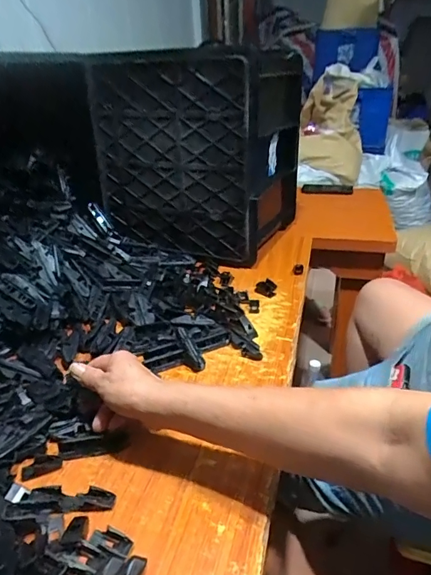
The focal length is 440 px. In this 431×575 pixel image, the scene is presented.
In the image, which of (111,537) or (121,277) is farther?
(121,277)

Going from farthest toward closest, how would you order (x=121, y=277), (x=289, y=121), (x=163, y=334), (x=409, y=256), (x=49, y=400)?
1. (x=409, y=256)
2. (x=289, y=121)
3. (x=121, y=277)
4. (x=163, y=334)
5. (x=49, y=400)

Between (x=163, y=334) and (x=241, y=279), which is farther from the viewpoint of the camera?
(x=241, y=279)

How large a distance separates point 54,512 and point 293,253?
31.06 inches

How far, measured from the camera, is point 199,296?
2.572ft

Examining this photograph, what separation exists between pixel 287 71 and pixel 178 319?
2.331 ft

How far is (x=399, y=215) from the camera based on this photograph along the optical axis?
2464 mm

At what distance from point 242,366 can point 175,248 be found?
41.4cm

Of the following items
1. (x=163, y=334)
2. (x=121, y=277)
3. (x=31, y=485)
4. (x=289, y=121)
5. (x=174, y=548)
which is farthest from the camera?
(x=289, y=121)

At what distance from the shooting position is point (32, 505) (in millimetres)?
416

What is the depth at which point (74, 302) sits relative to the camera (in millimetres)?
733

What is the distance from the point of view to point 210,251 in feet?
3.07

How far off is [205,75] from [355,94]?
2.02 metres

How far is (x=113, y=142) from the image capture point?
0.91 metres

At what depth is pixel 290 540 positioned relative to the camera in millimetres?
758

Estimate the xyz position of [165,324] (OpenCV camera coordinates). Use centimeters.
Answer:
(-7.9, 5.9, 69.5)

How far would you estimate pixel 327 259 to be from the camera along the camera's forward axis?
1.11 meters

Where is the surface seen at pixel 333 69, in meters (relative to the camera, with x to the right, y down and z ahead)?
(0.663, -1.223, 2.461)

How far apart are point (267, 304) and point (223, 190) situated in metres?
0.25

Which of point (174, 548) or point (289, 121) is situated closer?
point (174, 548)

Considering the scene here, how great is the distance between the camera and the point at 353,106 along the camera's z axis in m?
2.52

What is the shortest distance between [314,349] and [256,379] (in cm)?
112.2

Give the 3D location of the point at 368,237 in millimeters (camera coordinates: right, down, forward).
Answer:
(373, -123, 1070)
